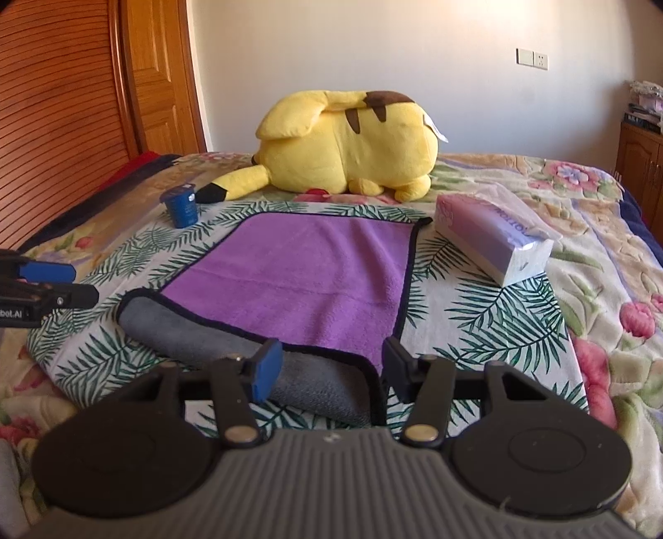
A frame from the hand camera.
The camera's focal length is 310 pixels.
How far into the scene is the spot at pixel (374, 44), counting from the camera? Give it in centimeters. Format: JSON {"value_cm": 121.6}
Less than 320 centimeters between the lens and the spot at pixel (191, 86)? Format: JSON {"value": true}
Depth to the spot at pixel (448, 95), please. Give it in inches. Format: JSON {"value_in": 49.8}
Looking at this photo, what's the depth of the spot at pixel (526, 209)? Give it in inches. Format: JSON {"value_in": 12.4}
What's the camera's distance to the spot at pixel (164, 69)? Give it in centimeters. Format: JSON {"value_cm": 127.3}
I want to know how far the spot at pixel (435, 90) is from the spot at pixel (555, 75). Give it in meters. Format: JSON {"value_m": 0.660}
